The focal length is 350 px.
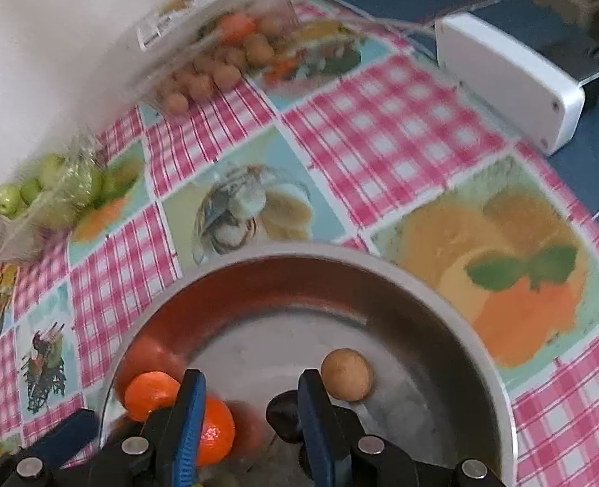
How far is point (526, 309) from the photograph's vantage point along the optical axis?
0.514 ft

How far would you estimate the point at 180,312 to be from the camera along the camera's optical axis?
0.200 m

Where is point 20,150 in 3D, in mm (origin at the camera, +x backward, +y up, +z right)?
(-357, 146, -371)

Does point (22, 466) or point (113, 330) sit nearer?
point (22, 466)

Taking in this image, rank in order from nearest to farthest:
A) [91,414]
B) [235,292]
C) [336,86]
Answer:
[91,414]
[235,292]
[336,86]

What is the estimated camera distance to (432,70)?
24.4 centimetres

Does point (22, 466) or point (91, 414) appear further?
point (91, 414)

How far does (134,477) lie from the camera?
0.059 meters

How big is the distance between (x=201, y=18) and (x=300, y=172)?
0.558 feet

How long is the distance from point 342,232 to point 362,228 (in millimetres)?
13

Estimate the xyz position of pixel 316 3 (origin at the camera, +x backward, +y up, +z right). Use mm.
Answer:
(-356, 295, 32)

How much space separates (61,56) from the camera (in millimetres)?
308

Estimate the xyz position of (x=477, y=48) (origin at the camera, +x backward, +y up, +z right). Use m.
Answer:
(-0.191, 0.135, 0.125)

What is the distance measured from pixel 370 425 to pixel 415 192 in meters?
0.136

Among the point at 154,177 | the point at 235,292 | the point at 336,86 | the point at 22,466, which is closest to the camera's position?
the point at 22,466

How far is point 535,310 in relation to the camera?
0.154m

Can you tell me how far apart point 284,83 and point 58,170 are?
29.0 cm

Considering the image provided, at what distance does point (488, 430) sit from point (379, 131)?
0.196 metres

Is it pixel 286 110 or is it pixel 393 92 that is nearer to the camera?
pixel 393 92

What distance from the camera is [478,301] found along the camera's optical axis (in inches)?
6.64

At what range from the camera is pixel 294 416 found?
15.6 cm

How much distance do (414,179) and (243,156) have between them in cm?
13.1

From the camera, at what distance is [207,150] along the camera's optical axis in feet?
0.936
